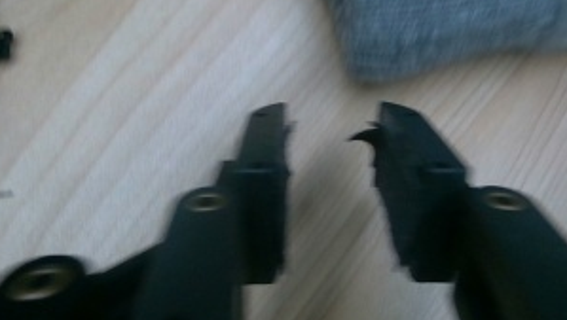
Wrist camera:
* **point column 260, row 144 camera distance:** 9 cm
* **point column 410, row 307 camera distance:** 11 cm
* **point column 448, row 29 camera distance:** 11 cm
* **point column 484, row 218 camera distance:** 7 cm
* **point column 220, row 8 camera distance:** 14 cm
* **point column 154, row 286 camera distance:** 6 cm
